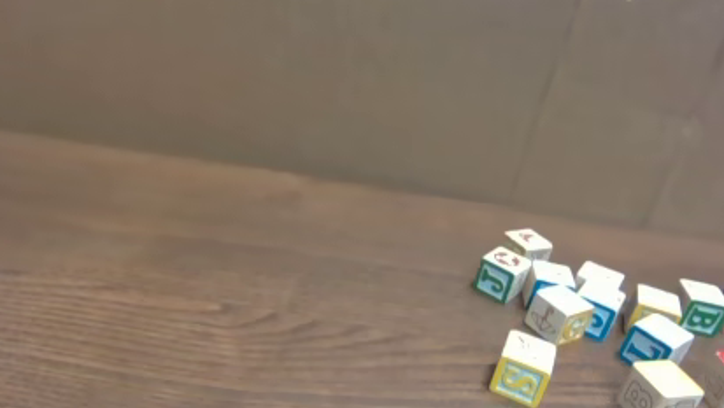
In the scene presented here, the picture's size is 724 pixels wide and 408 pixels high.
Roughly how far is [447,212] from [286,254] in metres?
0.196

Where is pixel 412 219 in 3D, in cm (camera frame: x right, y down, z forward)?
(4.8, 1.6, 56.0)

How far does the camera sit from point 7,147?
1.867ft

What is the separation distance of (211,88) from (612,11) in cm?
39.3

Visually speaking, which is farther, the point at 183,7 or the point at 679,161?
the point at 679,161

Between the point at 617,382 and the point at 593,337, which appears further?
the point at 593,337

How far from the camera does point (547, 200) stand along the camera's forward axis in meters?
0.632

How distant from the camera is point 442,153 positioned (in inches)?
24.23

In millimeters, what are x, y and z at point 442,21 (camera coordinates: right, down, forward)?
(74, -171, 559)

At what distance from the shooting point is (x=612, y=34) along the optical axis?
1.825 ft

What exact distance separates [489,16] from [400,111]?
0.395 ft

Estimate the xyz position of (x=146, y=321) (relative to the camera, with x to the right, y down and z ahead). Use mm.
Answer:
(-143, 77, 361)

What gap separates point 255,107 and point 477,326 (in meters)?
0.335

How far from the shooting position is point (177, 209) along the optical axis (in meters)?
0.504

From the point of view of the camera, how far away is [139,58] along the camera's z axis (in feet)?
1.951

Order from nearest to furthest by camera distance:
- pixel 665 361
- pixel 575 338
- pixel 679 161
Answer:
pixel 665 361 → pixel 575 338 → pixel 679 161

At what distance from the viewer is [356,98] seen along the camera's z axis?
0.596m

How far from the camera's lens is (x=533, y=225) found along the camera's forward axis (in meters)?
0.594

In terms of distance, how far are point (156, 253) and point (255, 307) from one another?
102mm

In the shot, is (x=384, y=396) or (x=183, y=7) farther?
(x=183, y=7)

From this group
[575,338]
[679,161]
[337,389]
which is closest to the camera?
[337,389]

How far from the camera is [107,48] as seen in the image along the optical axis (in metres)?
0.592

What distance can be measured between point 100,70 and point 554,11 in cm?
46.1
